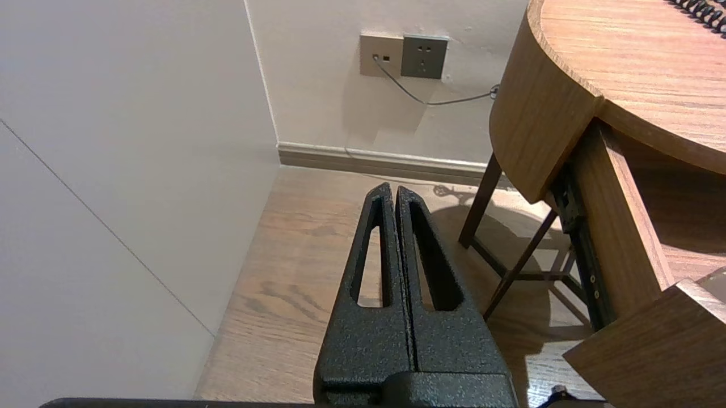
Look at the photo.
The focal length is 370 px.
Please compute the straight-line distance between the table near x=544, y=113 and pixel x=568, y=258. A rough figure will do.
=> In the real scene, the table near x=544, y=113 and pixel x=568, y=258 are separated by 55 centimetres, point to point.
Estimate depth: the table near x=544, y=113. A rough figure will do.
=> The camera is separated from the table near x=544, y=113 by 36 centimetres.
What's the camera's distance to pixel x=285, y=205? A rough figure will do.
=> From the look of it, pixel x=285, y=205 is 87 centimetres from the camera.
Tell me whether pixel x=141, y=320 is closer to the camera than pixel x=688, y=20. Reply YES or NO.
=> NO
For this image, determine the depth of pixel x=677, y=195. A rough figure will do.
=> The range from the camera to pixel x=677, y=195 is 40 centimetres.
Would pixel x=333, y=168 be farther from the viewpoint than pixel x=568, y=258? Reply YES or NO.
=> YES
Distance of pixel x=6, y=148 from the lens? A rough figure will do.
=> From the lens, pixel x=6, y=148 is about 30 centimetres away.
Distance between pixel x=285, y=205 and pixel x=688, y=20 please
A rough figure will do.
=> Pixel x=285, y=205 and pixel x=688, y=20 sit about 74 centimetres from each other.
